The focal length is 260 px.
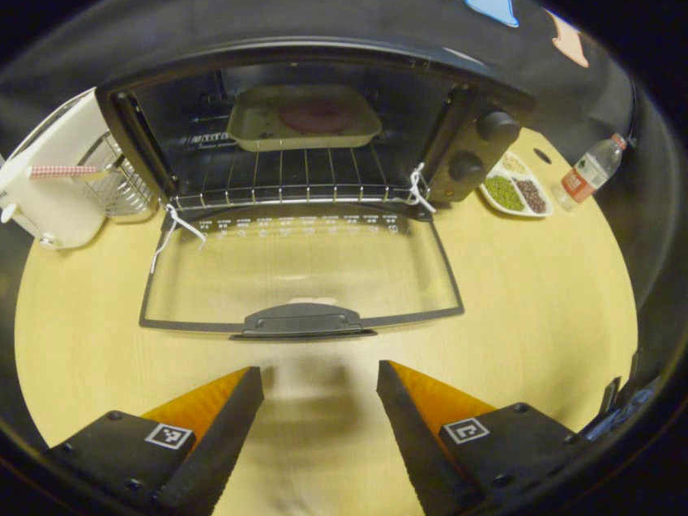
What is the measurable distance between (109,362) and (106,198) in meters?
0.216

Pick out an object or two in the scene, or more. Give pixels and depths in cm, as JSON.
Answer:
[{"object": "tray", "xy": [304, 118], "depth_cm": 24.7}, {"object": "table", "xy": [523, 297], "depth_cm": 26.3}]

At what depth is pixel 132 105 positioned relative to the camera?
111 mm

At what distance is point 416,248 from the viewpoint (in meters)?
0.272

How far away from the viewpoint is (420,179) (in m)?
0.236

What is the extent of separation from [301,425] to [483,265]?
0.269 m

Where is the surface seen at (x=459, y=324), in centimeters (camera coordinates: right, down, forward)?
(12.0, 7.6, 24.0)

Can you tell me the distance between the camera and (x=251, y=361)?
200 millimetres

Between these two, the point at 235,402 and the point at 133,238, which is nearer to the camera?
the point at 235,402

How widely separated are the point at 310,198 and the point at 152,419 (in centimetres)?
23.0

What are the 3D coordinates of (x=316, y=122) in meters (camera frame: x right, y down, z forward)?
(-0.026, -0.167, 0.245)

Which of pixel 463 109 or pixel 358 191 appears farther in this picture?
pixel 358 191

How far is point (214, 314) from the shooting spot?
0.699ft

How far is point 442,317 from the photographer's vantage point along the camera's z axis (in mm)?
228

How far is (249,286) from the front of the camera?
0.758 ft

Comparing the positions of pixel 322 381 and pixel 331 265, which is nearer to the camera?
pixel 322 381

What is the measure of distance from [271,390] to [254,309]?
8.7 cm

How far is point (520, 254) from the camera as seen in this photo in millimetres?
293
